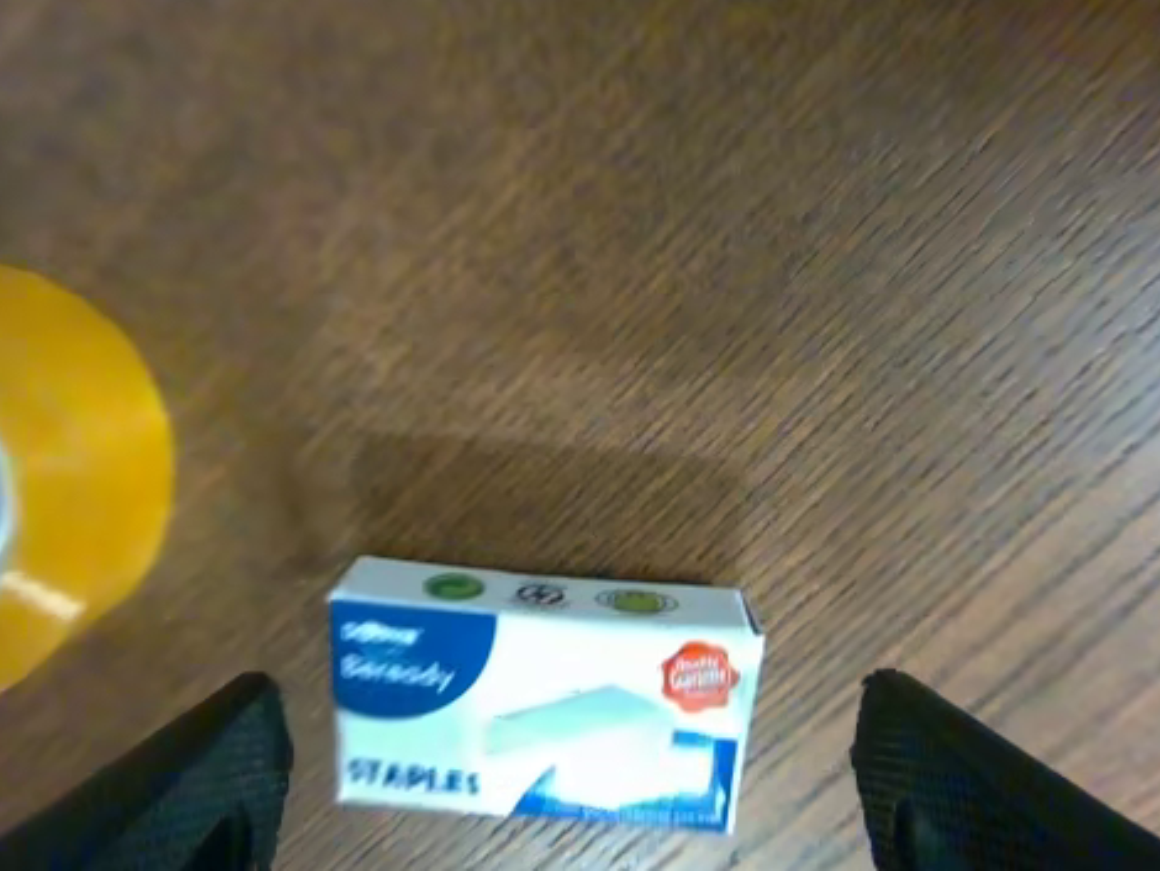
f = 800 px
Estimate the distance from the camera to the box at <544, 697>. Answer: 9.6 cm
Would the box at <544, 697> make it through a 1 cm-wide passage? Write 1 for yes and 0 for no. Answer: 0
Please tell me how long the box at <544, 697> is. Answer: 5.1 cm
